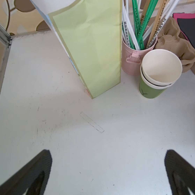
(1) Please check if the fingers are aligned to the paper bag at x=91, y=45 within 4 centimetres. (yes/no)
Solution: No
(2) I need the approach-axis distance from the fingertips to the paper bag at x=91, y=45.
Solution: Around 0.160 metres
